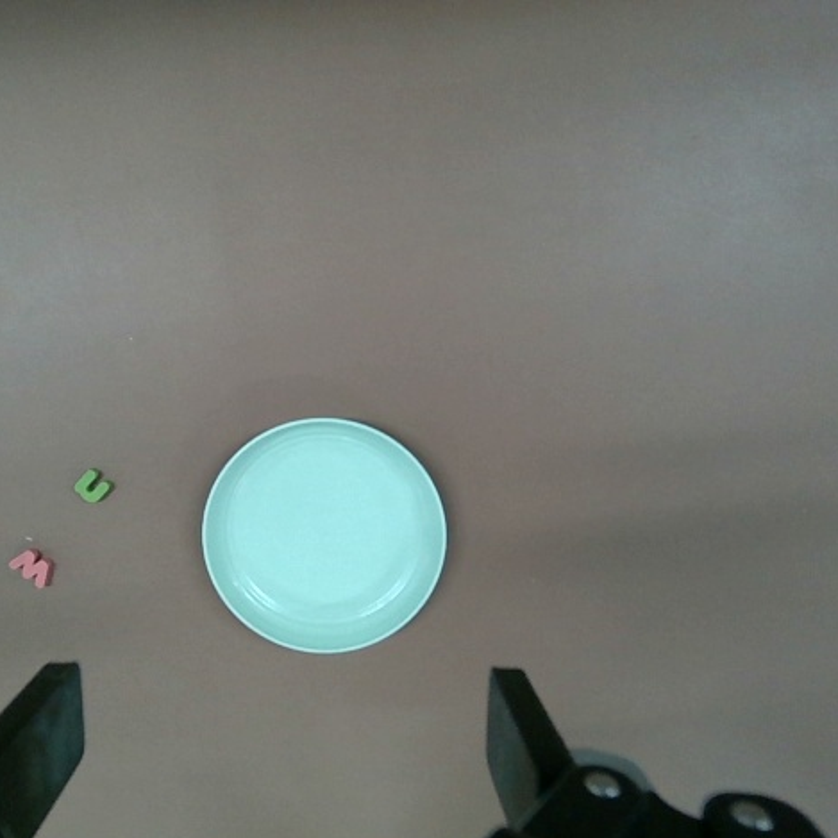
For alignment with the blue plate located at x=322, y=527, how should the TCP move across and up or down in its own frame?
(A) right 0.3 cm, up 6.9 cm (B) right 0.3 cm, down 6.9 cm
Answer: B
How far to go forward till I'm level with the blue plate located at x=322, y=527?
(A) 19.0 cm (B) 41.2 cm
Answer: B
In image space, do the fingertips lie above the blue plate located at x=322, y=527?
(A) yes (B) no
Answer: B
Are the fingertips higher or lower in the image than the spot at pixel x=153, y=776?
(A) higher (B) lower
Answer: A
